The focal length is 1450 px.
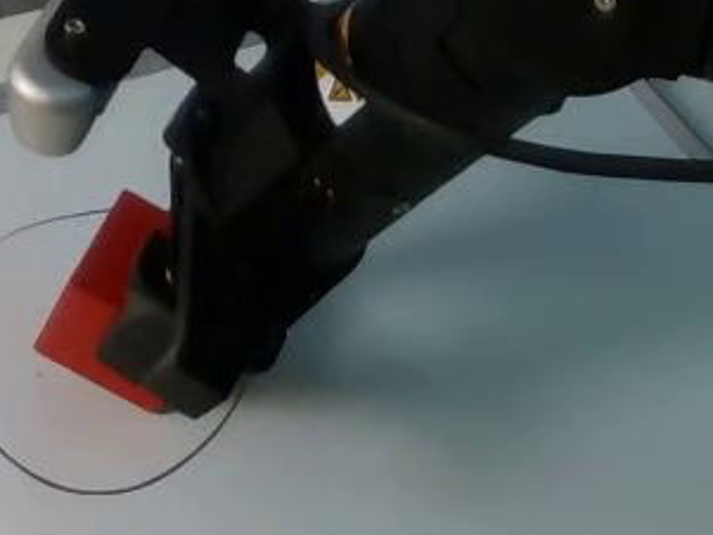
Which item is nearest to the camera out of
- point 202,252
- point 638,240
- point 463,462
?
point 202,252

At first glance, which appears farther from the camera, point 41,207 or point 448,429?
point 41,207

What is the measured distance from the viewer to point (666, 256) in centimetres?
63.3

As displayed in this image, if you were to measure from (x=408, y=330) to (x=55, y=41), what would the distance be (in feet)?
0.728

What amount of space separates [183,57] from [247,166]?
0.125 ft

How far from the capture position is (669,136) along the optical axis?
2.255ft

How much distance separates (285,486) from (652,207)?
226mm

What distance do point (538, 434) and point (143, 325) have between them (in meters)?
0.163

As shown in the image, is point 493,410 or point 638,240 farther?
point 638,240

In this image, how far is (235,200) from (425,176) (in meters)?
0.067

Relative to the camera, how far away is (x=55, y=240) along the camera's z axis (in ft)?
1.982

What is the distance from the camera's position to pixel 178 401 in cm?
52.2

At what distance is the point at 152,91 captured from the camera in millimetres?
667

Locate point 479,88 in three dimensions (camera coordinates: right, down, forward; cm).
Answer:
(3.3, -4.8, 39.5)

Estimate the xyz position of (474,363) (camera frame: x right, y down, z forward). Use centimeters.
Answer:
(4.8, 3.9, 58.3)

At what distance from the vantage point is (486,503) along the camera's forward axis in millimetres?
540

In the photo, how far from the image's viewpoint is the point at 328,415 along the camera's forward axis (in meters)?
0.560

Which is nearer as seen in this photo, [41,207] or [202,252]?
[202,252]

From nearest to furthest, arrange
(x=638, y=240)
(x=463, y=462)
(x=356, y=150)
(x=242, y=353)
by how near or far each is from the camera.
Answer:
1. (x=356, y=150)
2. (x=242, y=353)
3. (x=463, y=462)
4. (x=638, y=240)

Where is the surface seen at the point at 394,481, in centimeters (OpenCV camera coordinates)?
(1.4, 8.1, 54.2)

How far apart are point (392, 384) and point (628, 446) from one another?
9.7 centimetres

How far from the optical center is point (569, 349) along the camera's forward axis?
1.945 ft

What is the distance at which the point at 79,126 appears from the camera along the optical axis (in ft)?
1.400
